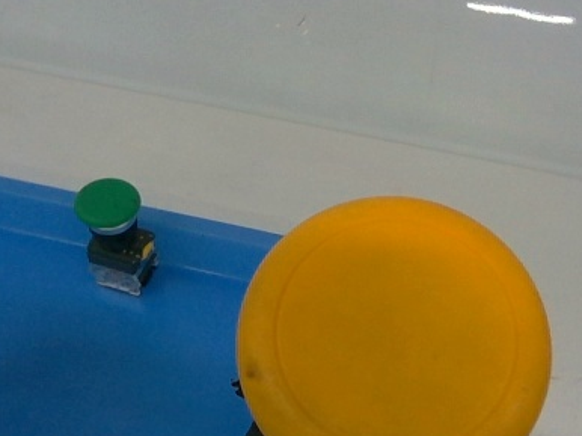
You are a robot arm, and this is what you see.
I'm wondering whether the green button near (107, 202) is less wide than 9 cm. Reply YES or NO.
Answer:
YES
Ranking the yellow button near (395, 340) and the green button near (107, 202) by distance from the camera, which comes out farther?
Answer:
The more distant is the green button.
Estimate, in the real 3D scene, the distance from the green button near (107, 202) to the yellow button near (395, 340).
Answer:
It's about 0.308 m.
